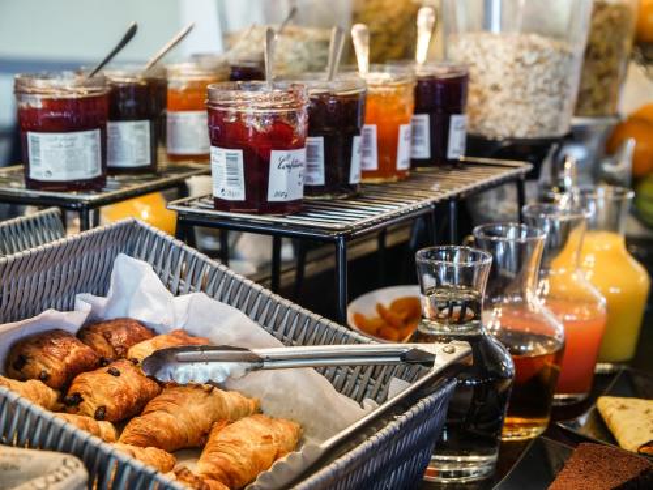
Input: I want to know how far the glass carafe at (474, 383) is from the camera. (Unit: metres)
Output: 1.17
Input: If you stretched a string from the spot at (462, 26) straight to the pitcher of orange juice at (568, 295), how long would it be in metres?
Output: 0.42
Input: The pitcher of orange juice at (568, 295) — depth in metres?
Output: 1.41
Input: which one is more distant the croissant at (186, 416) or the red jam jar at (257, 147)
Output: red jam jar
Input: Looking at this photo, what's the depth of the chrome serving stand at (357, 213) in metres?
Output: 1.26
